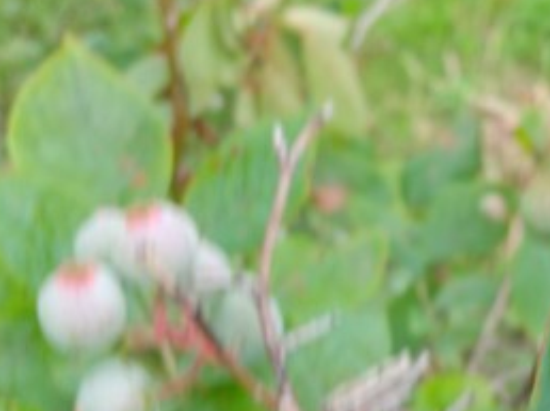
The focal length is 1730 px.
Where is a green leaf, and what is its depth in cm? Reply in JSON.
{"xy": [88, 130], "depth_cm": 23.1}
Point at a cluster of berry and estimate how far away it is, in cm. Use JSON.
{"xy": [105, 309], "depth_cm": 19.5}
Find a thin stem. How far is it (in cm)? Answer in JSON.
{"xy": [267, 267], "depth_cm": 19.4}
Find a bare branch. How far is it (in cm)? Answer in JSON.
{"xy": [367, 401], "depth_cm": 19.6}
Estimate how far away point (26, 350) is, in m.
0.207
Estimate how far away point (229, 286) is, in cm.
20.2
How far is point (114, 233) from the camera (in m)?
0.201
